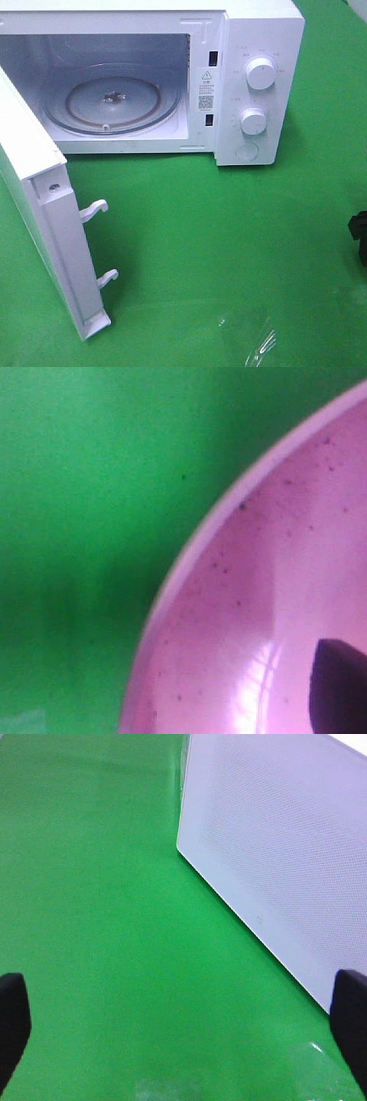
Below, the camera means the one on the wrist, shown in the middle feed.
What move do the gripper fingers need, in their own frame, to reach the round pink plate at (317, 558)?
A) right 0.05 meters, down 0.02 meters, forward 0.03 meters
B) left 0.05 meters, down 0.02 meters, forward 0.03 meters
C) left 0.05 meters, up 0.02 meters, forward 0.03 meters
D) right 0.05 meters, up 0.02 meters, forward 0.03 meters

D

